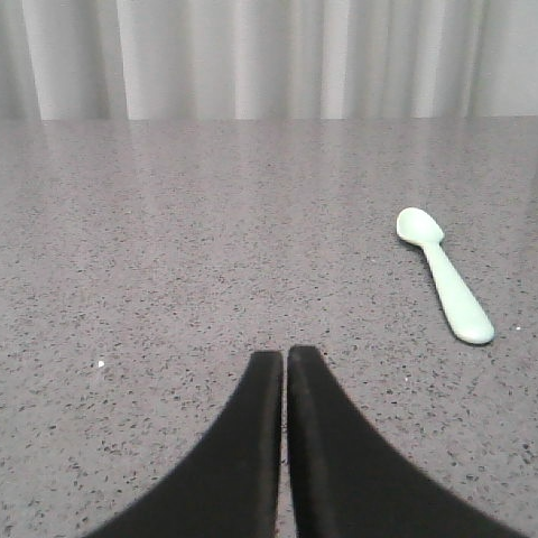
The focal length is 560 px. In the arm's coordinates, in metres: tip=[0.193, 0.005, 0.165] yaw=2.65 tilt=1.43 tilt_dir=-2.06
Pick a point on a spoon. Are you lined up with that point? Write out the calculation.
Spoon: at (417, 226)
Where the gripper would land if lowered straight down: below the picture
Gap right in the picture ≈ 0.104 m
Gap up in the picture ≈ 0.272 m
Picture right, in the arm's axes = (cos(yaw), sin(yaw)) = (cos(2.65), sin(2.65)) = (-0.882, 0.472)
Picture up, in the arm's axes = (-sin(yaw), cos(yaw)) = (-0.472, -0.882)
Move = gap right × picture right + gap up × picture up = 0.104 × (-0.882, 0.472) + 0.272 × (-0.472, -0.882) = (-0.220, -0.191) m
New position = tip + move = (0.193, 0.005) + (-0.220, -0.191) = (-0.027, -0.186) m
Distance to move = √((-0.220)² + (-0.191)²) = 0.291 m
Lined up (within 0.02 m)? 0.291 ≥ 0.02, so no
